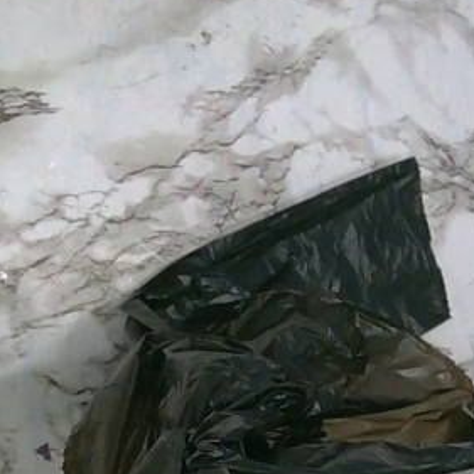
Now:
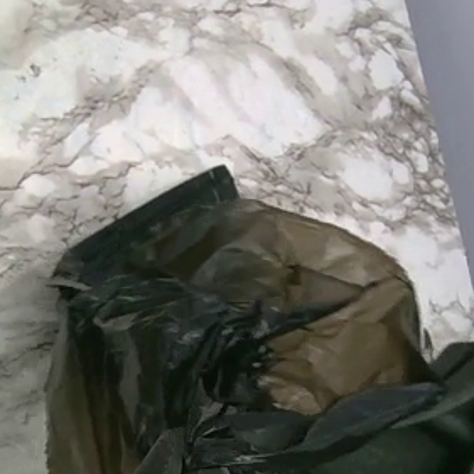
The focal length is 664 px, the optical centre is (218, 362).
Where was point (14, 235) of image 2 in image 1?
[167, 217]
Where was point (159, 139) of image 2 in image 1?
[330, 118]
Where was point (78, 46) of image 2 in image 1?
[254, 11]
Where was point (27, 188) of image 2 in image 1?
[185, 167]
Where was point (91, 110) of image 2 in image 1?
[261, 84]
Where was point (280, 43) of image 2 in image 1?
out of view
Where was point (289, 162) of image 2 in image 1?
[470, 150]
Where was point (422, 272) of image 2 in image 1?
out of view
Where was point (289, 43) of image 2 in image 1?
out of view
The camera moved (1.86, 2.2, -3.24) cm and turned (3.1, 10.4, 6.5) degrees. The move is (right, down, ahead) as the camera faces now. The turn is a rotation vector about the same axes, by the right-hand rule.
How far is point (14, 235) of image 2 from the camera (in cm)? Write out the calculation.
Same point in image 1: (167, 217)
Lens distortion: small
Without the rotation = (167, 217) rotated by (-3.1, -10.4, -6.5) degrees = (29, 264)
Parallax in y = 264 - 235 = 29 px
Pixels from centre = 264 - 362 = -98 px
Depth = (focal length · move down - pixels from centre · move ahead) / parallax = (664 · 2.2 - (-98) · (-3.24)) / 29 = (1460.8 - 317.52) / 29 = 1143.28 / 29 = 39.4 cm
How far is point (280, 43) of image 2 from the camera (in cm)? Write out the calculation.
Same point in image 1: out of view, so can't triangulate
Depth by eye ≈ 55.5 cm
